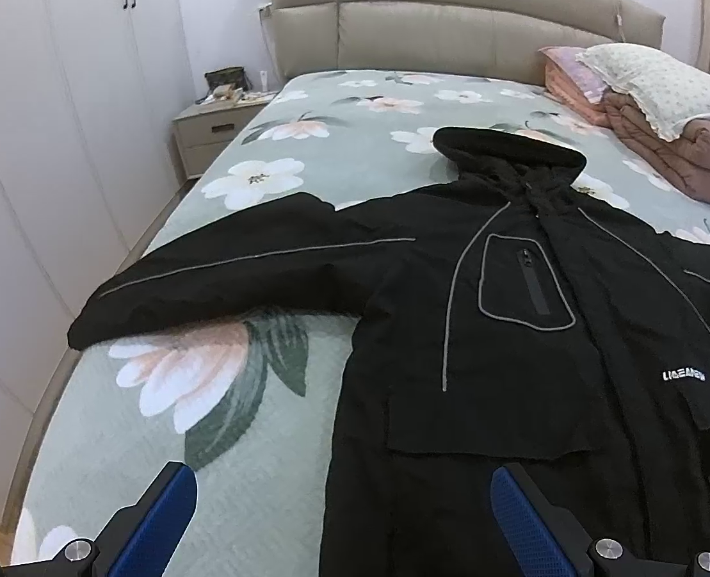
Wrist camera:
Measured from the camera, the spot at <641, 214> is 604 millimeters away.
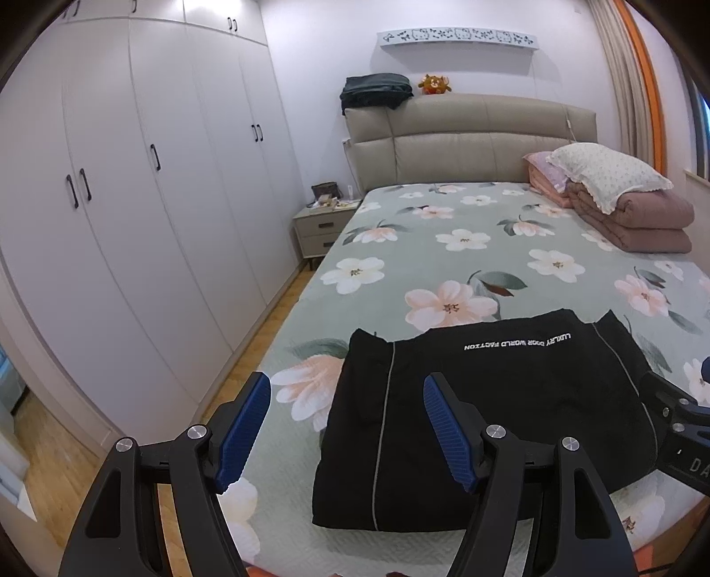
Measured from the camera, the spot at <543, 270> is 616 millimeters away.
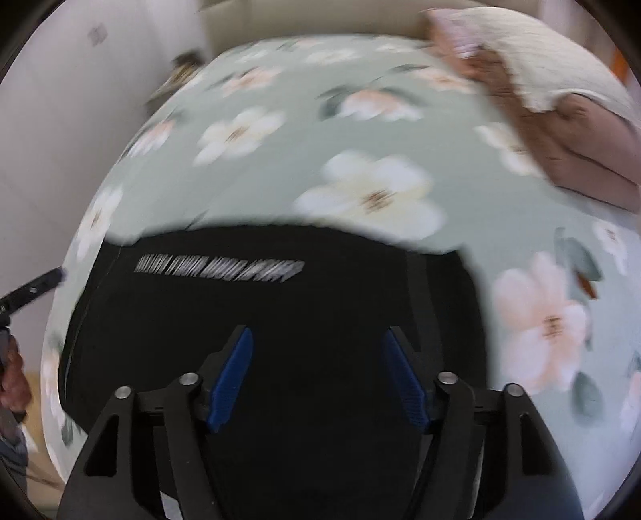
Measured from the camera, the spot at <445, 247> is 279 millimeters away.
